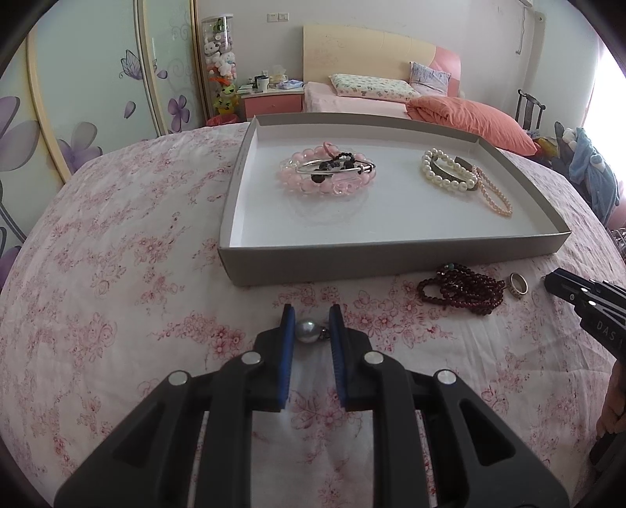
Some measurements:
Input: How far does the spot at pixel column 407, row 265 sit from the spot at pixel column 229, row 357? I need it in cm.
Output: 11.4 cm.
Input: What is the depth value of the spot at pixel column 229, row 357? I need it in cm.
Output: 11.3 cm.
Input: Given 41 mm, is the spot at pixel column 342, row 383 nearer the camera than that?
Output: No.
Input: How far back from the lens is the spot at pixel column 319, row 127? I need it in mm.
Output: 257 mm.
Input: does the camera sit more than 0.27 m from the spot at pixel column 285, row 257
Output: No.
